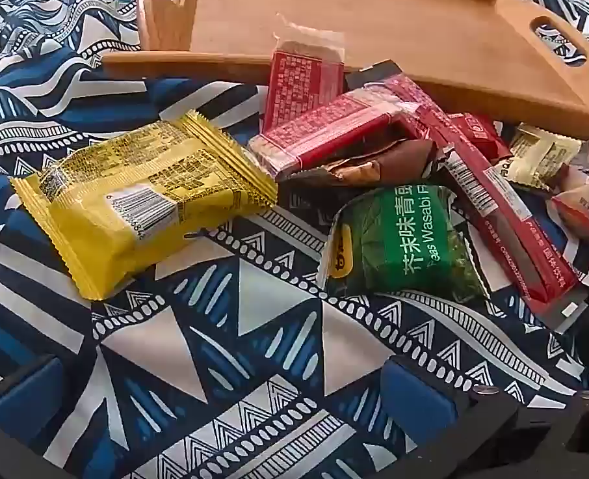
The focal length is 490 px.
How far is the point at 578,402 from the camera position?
82mm

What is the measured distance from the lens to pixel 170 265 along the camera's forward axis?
0.165 meters

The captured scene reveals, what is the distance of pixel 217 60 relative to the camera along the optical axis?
22.4cm

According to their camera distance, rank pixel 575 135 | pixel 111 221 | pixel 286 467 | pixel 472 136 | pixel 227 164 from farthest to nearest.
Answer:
pixel 575 135
pixel 472 136
pixel 227 164
pixel 111 221
pixel 286 467

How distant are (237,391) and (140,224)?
63 mm

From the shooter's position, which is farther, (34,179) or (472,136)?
(472,136)

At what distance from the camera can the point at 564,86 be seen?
1.091 ft

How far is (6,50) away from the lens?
24.0cm

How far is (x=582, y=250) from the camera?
203 millimetres

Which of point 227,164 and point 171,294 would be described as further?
point 227,164

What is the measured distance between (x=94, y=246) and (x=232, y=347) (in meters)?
0.056

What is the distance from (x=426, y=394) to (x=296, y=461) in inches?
1.68

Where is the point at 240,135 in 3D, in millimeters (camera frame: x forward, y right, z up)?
(223, -24, 49)

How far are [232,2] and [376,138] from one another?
0.649 feet

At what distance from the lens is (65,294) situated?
14.4 centimetres

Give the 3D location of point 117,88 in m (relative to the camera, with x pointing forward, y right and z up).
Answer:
(0.211, -0.082, 0.072)

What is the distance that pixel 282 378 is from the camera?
144 mm

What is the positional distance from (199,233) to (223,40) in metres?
0.158

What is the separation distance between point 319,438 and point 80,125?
17.5 cm

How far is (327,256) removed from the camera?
0.552ft

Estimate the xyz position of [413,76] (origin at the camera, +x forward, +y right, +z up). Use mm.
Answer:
(244, 65, 86)

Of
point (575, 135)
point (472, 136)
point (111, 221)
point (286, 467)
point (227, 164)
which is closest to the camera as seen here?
point (286, 467)

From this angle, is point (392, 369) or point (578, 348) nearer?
point (392, 369)
